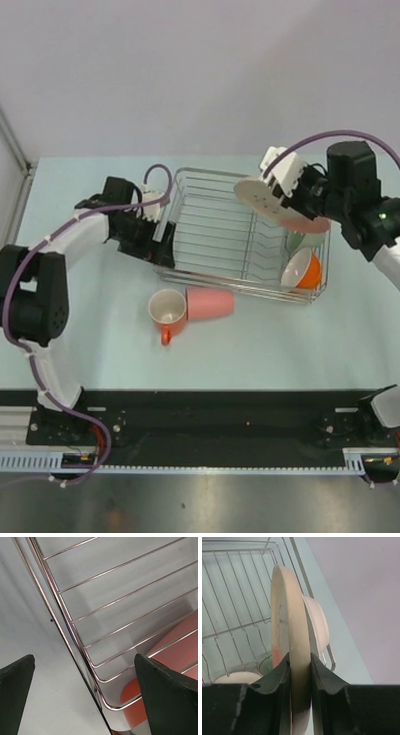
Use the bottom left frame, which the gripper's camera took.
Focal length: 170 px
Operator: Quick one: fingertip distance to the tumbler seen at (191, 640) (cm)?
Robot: 12.8
